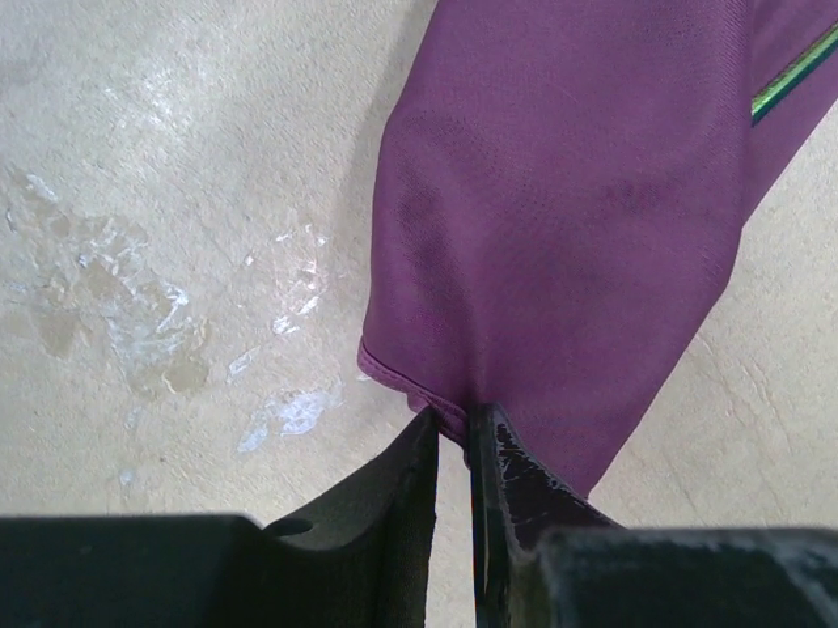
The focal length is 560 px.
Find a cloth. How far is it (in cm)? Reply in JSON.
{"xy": [579, 169], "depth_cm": 13.8}
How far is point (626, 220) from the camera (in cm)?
14.2
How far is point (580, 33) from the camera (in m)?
0.132
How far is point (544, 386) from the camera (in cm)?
14.9
